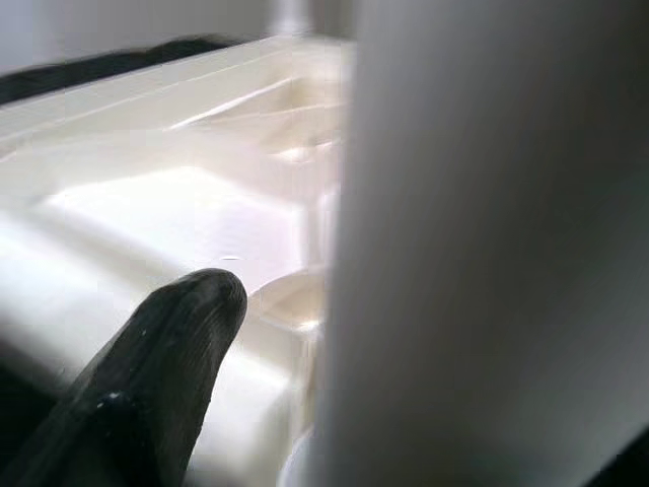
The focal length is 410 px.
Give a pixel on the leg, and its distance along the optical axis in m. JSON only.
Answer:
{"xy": [487, 244], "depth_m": 0.054}

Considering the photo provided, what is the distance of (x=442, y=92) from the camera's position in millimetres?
63

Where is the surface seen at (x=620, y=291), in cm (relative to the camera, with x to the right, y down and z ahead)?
(4.1, 0.7, 5.6)

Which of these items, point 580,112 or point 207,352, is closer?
point 580,112

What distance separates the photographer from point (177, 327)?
0.227 ft

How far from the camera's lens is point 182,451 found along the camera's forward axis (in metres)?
0.066

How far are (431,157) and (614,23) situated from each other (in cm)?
3.2

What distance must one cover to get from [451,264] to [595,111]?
24 mm

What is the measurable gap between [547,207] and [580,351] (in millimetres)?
27

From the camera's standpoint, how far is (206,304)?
76 mm

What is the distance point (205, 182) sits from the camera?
250 mm

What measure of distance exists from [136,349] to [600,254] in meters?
0.068

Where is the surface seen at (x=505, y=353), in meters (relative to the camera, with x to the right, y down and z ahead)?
(0.027, 0.017, 0.062)

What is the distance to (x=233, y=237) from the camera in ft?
0.702

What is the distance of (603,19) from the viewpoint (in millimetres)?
42

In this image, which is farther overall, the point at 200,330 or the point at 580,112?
the point at 200,330

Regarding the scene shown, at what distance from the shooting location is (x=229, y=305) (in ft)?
0.276
